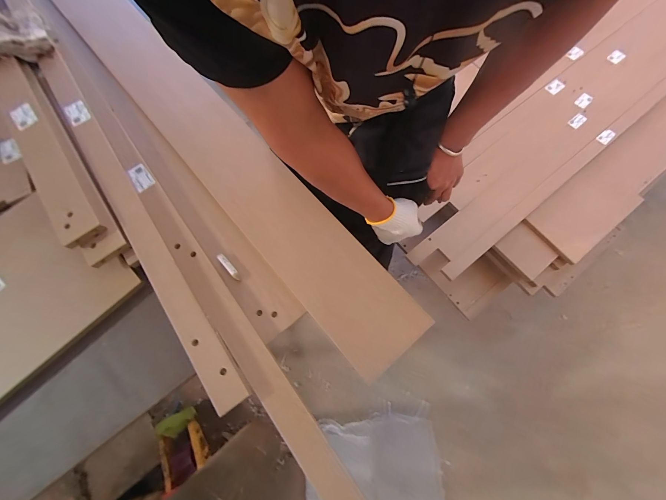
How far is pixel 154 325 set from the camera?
0.527 meters

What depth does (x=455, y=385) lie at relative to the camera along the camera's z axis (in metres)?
1.071

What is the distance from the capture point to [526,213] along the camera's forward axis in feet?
2.664

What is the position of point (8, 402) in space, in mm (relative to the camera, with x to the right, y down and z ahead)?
(-533, 251, 473)

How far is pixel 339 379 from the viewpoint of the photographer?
3.602ft

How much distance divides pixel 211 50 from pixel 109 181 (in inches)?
16.69

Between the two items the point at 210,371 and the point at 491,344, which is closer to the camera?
the point at 210,371

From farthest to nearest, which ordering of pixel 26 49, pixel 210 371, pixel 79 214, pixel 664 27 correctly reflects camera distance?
1. pixel 664 27
2. pixel 26 49
3. pixel 79 214
4. pixel 210 371

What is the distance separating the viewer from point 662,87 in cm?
92.8

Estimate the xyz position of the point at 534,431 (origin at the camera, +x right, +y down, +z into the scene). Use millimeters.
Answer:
(738, 662, 1052)

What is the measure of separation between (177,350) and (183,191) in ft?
1.000

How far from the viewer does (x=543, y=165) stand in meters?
0.863

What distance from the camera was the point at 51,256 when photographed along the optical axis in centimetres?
55.5

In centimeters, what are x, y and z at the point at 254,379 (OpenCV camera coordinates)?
(-12.3, 20.4, 45.3)

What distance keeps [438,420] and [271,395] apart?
32.65 inches

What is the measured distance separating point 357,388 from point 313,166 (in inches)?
37.24

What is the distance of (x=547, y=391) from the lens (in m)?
1.089

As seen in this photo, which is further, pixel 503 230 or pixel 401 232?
pixel 503 230

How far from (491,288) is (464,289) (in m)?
0.086

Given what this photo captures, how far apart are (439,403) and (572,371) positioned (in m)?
0.537

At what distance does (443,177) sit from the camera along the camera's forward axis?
1.752ft

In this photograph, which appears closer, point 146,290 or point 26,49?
point 146,290

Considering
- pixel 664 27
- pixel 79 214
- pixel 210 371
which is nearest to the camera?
pixel 210 371
